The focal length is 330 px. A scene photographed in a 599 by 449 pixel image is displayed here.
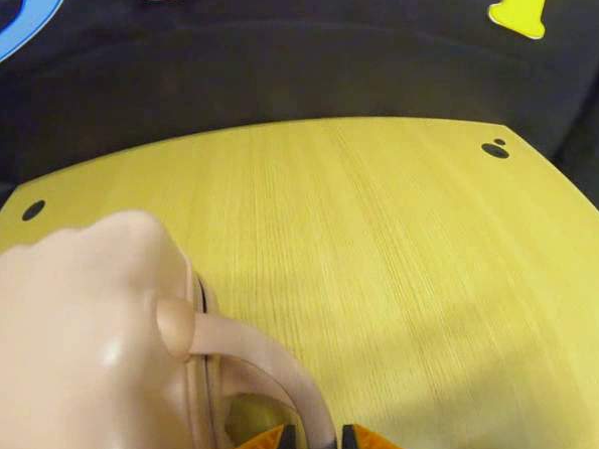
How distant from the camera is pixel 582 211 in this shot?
40.7cm

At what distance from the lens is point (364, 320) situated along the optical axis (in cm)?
28.4

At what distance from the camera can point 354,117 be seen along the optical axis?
0.594 metres

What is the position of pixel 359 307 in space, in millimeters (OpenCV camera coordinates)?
(57, 88, 296)

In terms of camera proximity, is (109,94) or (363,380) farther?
(109,94)

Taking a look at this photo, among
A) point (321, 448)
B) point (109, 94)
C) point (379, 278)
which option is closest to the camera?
point (321, 448)

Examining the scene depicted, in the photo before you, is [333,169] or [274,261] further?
[333,169]

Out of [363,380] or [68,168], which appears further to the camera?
[68,168]

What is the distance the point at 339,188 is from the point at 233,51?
29.3 cm

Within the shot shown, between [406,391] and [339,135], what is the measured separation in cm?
46.3

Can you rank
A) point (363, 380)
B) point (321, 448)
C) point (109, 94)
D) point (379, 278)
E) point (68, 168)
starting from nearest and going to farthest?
point (321, 448) < point (363, 380) < point (379, 278) < point (109, 94) < point (68, 168)

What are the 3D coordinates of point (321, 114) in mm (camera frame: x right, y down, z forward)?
(36, -234, 572)

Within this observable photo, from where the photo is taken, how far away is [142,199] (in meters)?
0.449

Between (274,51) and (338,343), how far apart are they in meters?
0.463

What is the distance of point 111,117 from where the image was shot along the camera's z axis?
463mm

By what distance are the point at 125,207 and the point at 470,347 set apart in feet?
1.601

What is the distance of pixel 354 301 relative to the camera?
0.301m

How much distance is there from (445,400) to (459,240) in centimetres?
21.6

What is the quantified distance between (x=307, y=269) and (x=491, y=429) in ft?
0.833

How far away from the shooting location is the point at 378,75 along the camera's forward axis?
0.500m

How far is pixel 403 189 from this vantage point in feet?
1.420

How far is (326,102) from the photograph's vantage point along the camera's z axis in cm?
54.6

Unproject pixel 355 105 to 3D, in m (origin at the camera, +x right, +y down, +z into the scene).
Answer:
(0.096, -0.254, 0.560)
